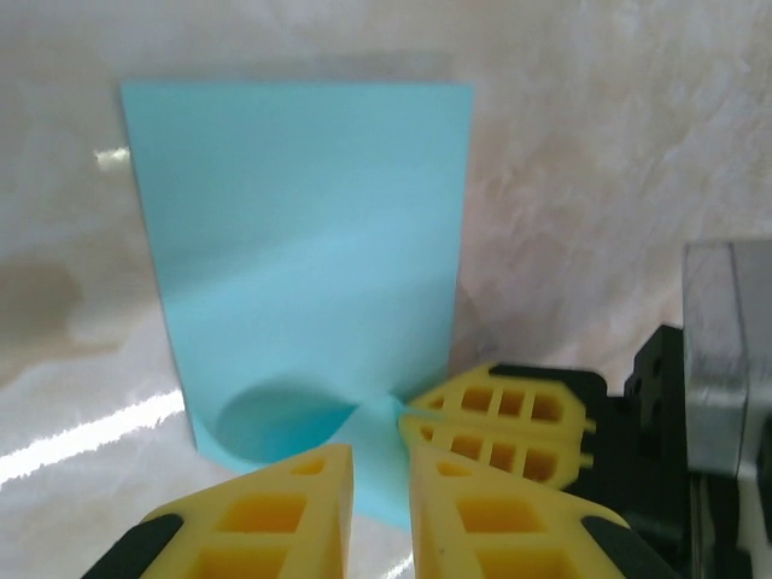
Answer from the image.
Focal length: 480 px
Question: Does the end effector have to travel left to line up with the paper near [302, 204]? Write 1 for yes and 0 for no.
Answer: 1

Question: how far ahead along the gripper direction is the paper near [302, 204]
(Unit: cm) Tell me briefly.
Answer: Looking down the gripper's axis, the fingertips are behind the paper near [302, 204] by 6 centimeters.

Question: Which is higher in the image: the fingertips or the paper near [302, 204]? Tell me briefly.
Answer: In the image, the paper near [302, 204] appears higher than the fingertips.

